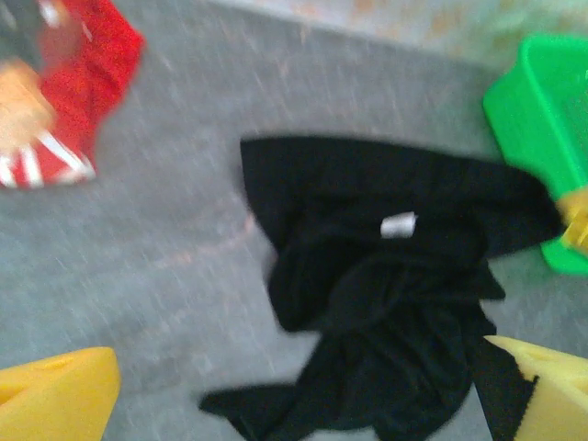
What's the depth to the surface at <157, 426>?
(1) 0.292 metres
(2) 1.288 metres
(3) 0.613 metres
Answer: (1)
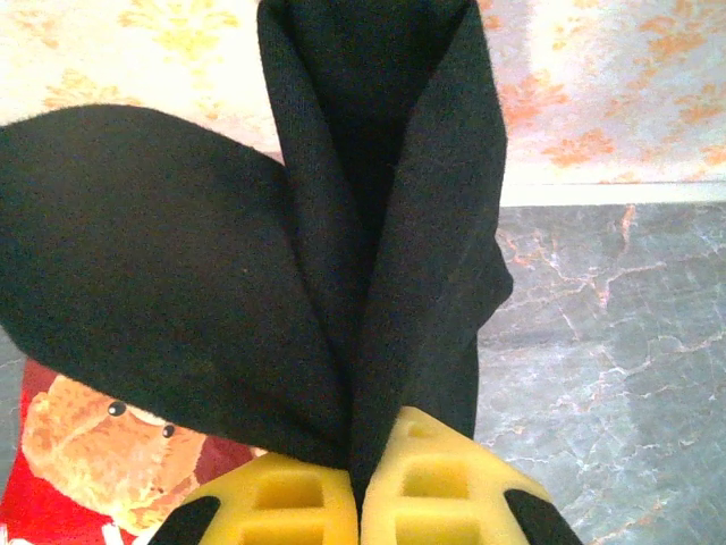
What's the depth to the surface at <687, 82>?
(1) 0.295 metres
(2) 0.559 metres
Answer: (1)
